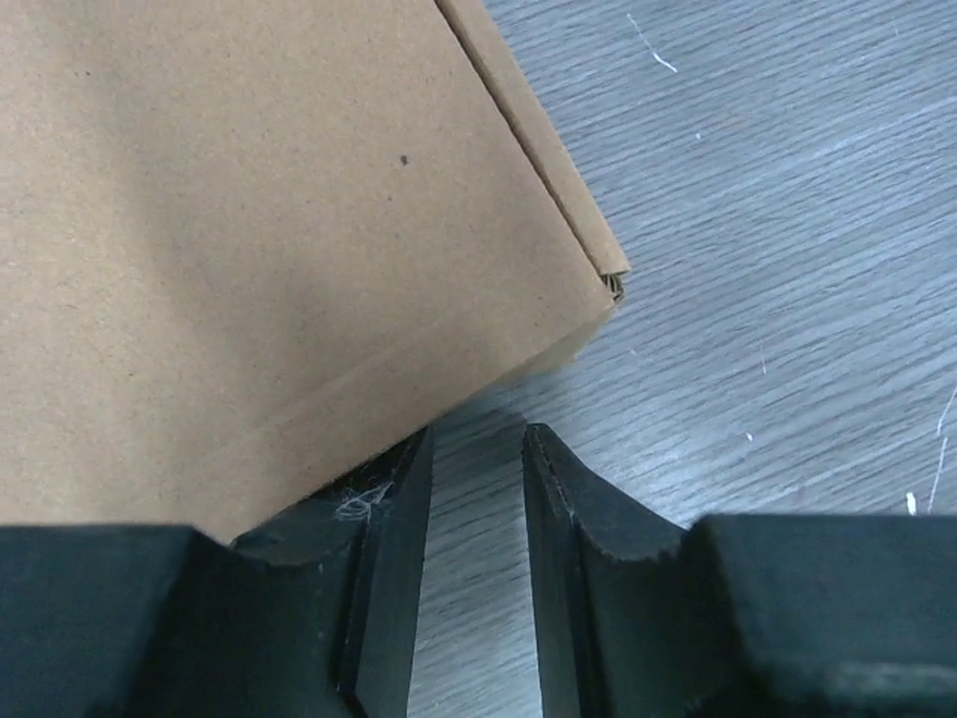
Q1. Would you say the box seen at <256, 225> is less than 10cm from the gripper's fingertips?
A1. yes

